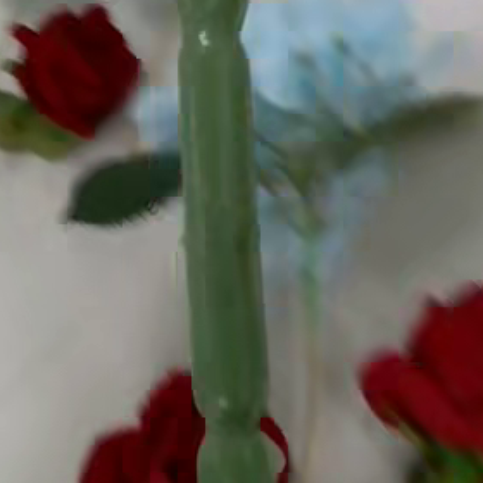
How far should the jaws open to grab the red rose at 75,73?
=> 0.076 metres
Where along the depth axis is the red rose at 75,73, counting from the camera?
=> 0.430 metres
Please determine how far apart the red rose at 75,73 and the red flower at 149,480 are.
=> 0.263 metres
